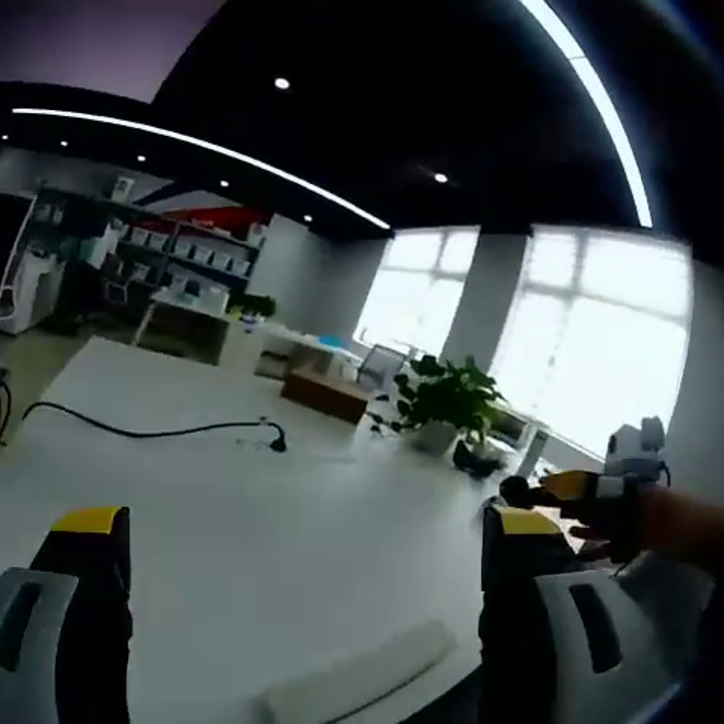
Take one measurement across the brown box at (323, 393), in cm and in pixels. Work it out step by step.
True size ≈ 29.5 cm
Edges: (286, 381), (366, 407)
Size in the image = √((366 - 286)² + (407 - 381)²) = 84 px
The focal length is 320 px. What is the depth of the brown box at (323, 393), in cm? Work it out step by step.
Distance from the camera = focal length · true size / size in the image = 320 · 29.5 / 84 = 112.4 cm
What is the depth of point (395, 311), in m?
4.160
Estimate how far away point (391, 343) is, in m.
4.069
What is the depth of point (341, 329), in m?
5.054
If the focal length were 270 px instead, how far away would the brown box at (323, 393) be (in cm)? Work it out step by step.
Distance from the camera = focal length · true size / size in the image = 270 · 29.5 / 84 = 94.8 cm
